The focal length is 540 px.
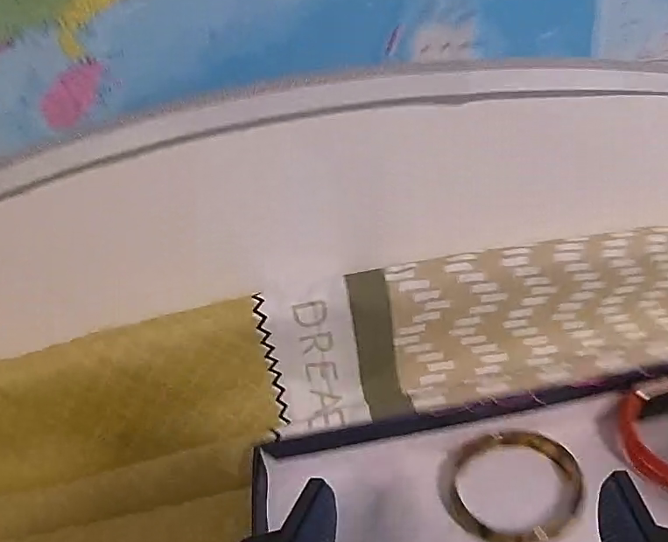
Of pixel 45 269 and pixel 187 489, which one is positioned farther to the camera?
pixel 45 269

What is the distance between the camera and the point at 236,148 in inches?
10.61

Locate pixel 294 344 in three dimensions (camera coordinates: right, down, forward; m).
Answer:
(-0.023, 0.041, 0.301)

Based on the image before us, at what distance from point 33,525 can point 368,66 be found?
296 mm

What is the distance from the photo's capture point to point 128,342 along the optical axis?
0.292 meters

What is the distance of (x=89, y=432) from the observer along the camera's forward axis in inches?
11.49

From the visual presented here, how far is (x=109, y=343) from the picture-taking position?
0.293 metres

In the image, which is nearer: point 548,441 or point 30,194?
point 548,441

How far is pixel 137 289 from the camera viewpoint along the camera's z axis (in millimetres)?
298

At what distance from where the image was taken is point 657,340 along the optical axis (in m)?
0.315

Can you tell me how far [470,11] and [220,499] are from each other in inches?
10.62

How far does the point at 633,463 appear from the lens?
20.8 centimetres

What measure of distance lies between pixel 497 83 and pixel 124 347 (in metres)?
0.250

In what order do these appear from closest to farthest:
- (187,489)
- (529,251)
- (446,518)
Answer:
(446,518) < (187,489) < (529,251)

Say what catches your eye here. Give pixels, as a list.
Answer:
- mottled brown-and-gold bangle [516,492]

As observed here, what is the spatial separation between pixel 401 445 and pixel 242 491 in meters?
0.081

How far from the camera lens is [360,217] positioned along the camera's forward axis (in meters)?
0.298

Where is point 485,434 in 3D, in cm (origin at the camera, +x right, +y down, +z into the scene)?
(6.9, 7.6, 23.4)
